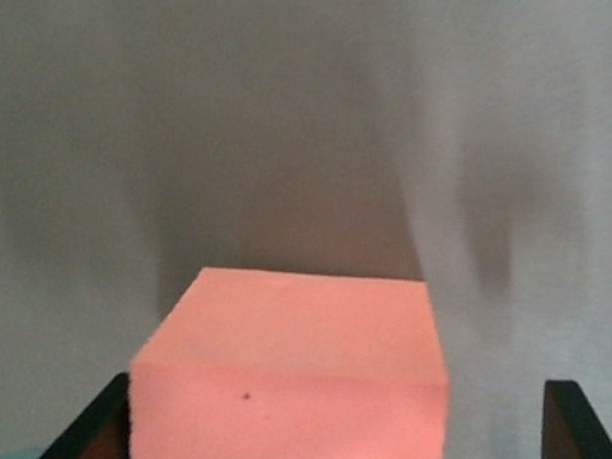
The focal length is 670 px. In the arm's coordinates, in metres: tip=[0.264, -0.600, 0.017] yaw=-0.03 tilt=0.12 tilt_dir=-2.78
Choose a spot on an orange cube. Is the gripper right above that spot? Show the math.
Orange cube: pixel (292, 422)
Where the gripper would land: (349, 414)
Offset right in the picture ≈ -0.004 m
Offset up in the picture ≈ 0.019 m
Picture right, in the arm's axes = (cos(yaw), sin(yaw)) = (cos(-0.03), sin(-0.03)) = (1.000, -0.030)
Picture up, in the arm's axes = (-sin(yaw), cos(yaw)) = (0.030, 1.000)
Move = offset right × picture right + offset up × picture up = -0.004 × (1.000, -0.030) + 0.019 × (0.030, 1.000) = (-0.003, 0.019) m
Target = tip + move = (0.264, -0.600) + (-0.003, 0.019) = (0.261, -0.581) m
Distance to move = √((-0.003)² + 0.019²) = 0.019 m
Lined up (within 0.02 m)? 0.019 < 0.02, so yes
